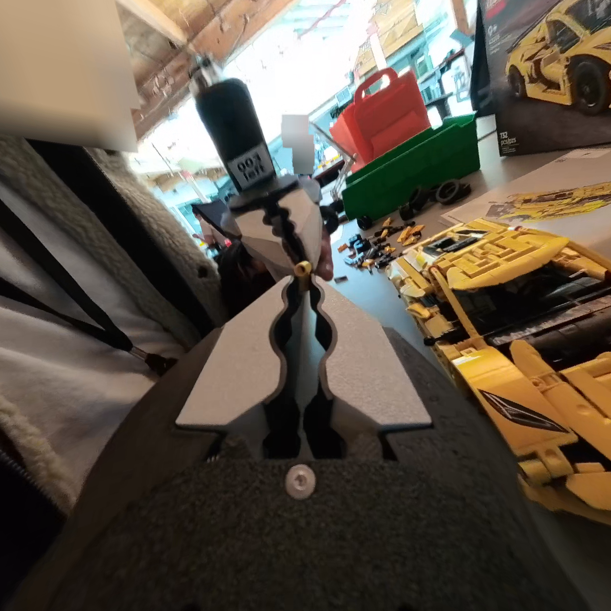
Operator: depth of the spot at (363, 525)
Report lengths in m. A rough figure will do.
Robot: 0.04 m
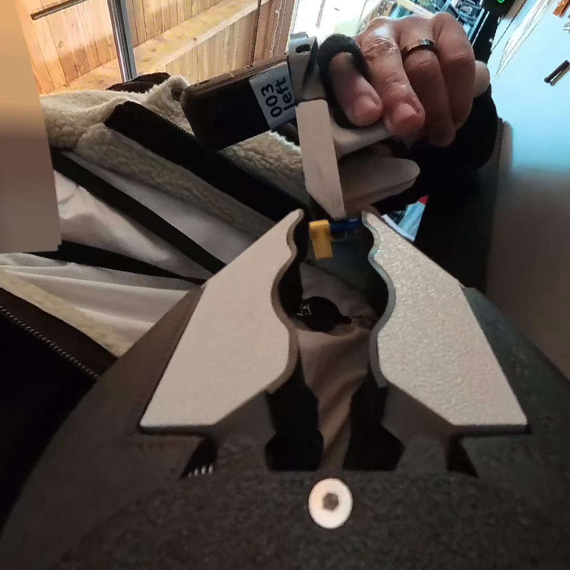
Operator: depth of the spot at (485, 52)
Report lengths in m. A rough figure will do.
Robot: 0.79 m
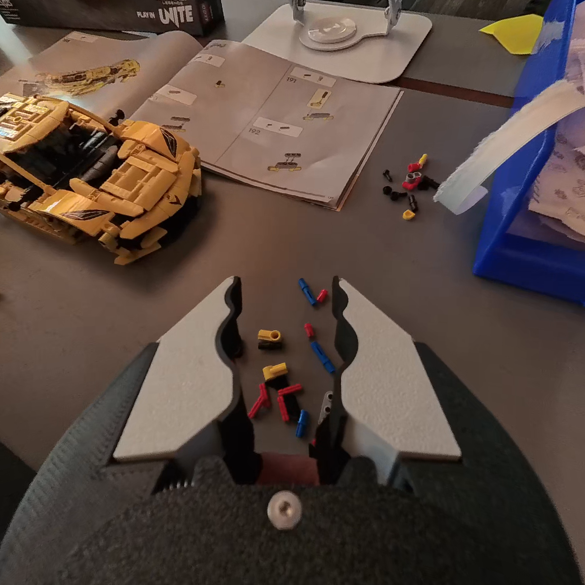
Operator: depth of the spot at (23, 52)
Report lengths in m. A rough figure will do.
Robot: 0.47 m
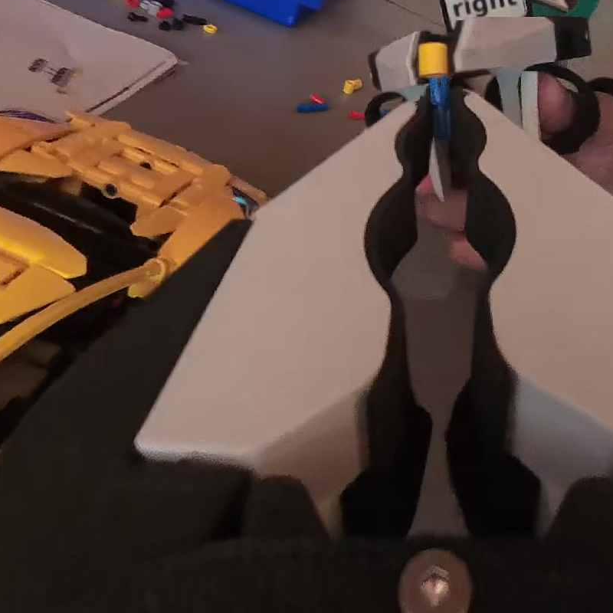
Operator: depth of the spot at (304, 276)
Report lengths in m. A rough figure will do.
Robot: 0.09 m
